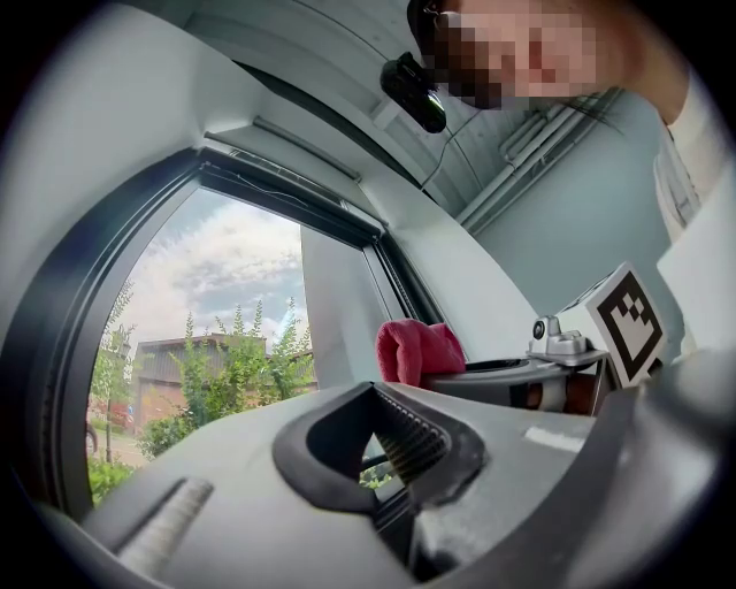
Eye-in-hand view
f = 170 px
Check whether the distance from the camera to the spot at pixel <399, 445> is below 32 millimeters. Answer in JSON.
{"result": false}

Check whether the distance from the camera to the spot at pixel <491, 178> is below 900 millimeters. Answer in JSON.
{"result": false}

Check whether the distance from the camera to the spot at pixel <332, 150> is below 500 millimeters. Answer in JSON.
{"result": false}

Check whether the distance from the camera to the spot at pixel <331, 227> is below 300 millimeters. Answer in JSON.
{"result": false}

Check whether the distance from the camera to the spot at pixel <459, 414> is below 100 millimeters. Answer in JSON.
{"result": true}

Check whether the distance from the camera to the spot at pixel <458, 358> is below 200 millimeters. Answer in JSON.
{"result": true}

